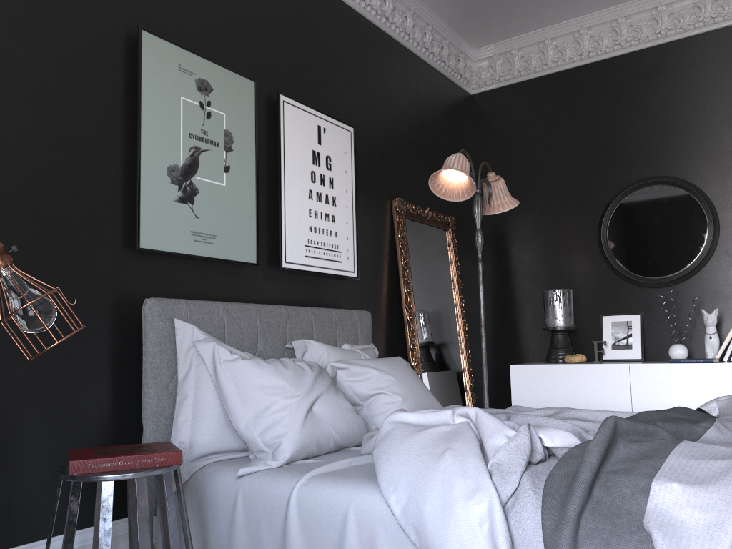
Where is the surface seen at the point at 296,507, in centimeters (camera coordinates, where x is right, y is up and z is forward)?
(-25, -79, 227)

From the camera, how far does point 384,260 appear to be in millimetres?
4728

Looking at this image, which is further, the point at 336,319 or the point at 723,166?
the point at 723,166

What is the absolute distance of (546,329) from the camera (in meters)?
5.42

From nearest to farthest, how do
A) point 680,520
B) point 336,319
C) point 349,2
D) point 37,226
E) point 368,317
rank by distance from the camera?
point 680,520, point 37,226, point 336,319, point 368,317, point 349,2

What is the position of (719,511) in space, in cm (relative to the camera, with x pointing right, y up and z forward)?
(85, -54, 152)

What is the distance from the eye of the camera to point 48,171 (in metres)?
2.63

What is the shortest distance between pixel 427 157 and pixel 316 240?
6.03 feet

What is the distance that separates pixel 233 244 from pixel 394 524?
6.12 feet

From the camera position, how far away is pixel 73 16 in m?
2.78

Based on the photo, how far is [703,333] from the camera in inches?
197

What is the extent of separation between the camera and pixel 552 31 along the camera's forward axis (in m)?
5.75

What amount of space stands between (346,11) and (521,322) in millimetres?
3070

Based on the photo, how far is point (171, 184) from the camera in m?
3.09

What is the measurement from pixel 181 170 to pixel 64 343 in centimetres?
102

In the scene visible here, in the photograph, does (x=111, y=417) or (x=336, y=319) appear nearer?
(x=111, y=417)

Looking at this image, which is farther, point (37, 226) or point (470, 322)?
point (470, 322)

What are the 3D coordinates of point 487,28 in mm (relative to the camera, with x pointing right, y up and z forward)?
(1105, 2348, 5746)

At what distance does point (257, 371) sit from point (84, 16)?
1.76m

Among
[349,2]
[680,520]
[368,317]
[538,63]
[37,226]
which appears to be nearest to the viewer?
[680,520]

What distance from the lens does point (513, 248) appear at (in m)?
5.93

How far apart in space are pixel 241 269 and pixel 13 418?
1392 millimetres

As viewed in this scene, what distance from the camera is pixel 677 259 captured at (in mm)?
5108
